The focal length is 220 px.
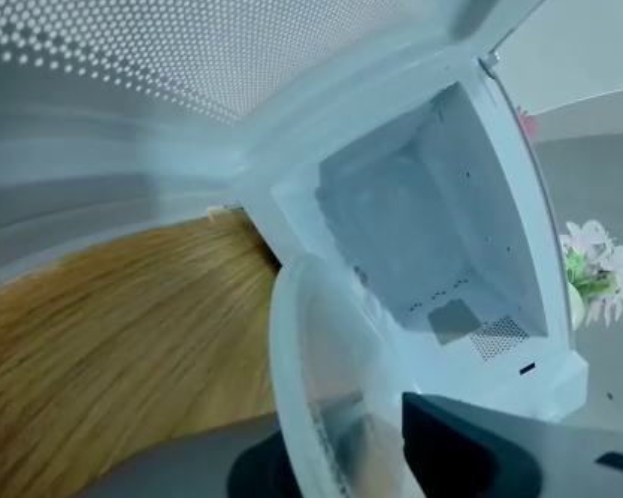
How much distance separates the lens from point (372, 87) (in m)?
0.12

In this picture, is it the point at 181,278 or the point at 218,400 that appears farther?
the point at 181,278

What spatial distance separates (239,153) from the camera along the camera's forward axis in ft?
0.43

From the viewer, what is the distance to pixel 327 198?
1.206ft

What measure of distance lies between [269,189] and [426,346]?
0.29 metres

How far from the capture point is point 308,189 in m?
0.27

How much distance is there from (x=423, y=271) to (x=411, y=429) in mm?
372

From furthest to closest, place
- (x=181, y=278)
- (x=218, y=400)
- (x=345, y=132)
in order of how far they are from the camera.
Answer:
(x=345, y=132) → (x=181, y=278) → (x=218, y=400)

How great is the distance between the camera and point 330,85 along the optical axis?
114 millimetres

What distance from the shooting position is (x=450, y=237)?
0.36 m

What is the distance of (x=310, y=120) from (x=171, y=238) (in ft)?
0.36

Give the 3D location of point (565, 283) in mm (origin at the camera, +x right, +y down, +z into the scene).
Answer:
(241, 24, 129)

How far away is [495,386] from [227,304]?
290 mm

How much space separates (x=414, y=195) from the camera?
371 mm

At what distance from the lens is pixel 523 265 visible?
0.531ft

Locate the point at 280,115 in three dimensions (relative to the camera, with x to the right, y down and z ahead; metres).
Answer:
(-0.020, -0.073, 0.122)

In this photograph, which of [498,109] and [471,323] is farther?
[471,323]
